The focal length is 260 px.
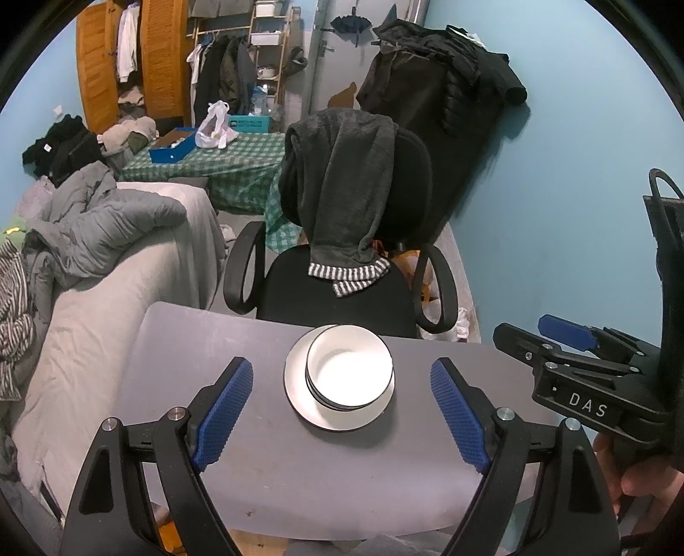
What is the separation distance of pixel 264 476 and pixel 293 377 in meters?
0.167

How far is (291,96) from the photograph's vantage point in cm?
180.2

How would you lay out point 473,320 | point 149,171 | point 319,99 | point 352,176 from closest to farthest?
point 352,176 → point 473,320 → point 149,171 → point 319,99

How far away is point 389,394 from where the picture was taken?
0.367 metres

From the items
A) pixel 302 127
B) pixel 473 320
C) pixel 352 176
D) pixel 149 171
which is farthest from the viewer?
pixel 149 171

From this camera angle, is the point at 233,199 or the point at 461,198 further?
the point at 233,199

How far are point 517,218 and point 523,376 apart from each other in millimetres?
498

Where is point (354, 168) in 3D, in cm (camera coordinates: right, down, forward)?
(3.2, -32.5, 66.0)

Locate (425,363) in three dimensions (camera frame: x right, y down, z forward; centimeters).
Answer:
(15.5, 13.9, 46.3)

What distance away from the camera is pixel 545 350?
4.00 inches

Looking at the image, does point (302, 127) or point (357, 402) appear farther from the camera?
point (302, 127)

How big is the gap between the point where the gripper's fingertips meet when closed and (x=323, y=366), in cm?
19.3

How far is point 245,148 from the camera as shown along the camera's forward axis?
1.312 metres

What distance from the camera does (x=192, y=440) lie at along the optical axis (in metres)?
0.070

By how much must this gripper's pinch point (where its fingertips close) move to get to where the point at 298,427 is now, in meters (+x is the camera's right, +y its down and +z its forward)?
(-0.067, 0.180, 0.235)

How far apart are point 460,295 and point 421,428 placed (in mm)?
759

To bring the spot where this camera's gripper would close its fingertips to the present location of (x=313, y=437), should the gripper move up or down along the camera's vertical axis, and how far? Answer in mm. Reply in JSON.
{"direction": "down", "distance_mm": 195}

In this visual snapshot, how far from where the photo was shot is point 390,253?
130.3 cm

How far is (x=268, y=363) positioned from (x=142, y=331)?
256 millimetres

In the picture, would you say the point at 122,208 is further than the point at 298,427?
Yes

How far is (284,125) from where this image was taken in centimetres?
178.2

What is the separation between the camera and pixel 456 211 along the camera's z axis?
1.088 metres

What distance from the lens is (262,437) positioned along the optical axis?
1.130 feet

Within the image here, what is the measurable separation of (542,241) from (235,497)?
908mm

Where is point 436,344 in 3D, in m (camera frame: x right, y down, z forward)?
(0.186, 0.110, 0.490)

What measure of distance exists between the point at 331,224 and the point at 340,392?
1.881 ft

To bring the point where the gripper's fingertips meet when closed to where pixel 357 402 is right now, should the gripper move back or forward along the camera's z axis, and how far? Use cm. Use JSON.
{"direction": "forward", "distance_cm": 15.8}
